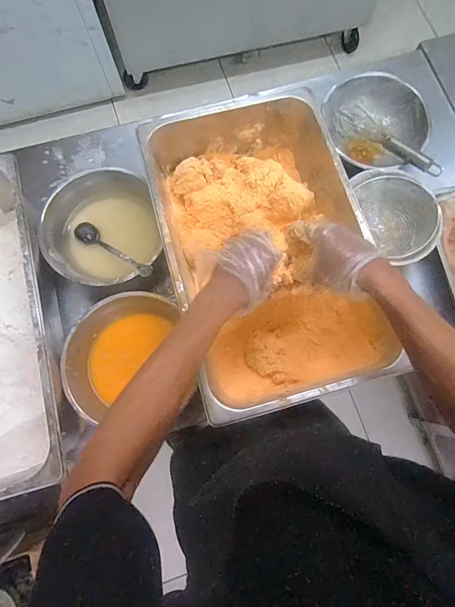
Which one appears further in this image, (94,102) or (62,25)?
(94,102)

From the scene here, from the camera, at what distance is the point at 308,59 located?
2055mm

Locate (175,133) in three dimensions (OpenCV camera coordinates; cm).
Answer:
(-9.9, -32.3, 66.3)

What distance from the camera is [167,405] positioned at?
387 millimetres

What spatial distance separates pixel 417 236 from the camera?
681 mm

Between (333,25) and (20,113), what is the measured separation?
5.776 ft

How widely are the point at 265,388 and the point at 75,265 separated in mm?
442

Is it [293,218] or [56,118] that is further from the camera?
[56,118]

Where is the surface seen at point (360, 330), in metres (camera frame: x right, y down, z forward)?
(0.249, 0.052, 0.631)

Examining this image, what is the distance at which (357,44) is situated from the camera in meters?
1.958

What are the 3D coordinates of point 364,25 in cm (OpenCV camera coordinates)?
(75.6, -153.2, 189.7)

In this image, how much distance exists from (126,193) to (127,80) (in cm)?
156.5

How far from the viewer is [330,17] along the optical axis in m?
1.911

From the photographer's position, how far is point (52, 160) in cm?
76.1

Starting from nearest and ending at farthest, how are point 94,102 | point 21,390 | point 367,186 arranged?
point 21,390 → point 367,186 → point 94,102

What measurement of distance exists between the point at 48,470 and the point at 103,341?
0.743ft

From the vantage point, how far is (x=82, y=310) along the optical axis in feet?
2.337

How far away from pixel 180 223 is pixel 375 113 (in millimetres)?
514

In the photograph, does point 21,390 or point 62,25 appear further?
point 62,25

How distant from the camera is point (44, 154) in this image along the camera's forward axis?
75.8 centimetres

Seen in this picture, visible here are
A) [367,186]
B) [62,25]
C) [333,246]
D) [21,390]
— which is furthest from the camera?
[62,25]

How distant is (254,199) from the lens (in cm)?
66.4

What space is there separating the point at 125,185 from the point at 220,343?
354mm
